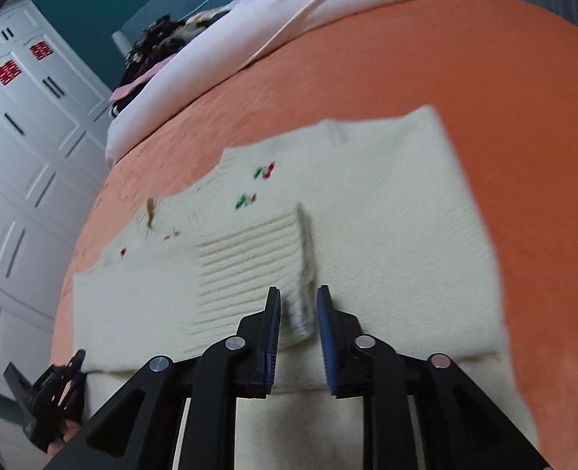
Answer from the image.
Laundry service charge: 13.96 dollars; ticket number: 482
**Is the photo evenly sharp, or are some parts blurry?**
The photo is somewhat soft, with some parts looking blurry.

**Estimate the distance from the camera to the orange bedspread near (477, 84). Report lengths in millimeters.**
170 millimeters

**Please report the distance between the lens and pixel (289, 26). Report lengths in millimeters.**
480 millimeters

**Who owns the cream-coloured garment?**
The photo can't show who owns it, so I can't tell.

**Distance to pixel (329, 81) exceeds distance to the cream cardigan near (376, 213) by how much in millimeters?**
154 millimeters

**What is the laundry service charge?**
13.96 dollars

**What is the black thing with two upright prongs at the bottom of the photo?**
A robot gripper

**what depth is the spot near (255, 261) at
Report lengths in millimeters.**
156 millimeters

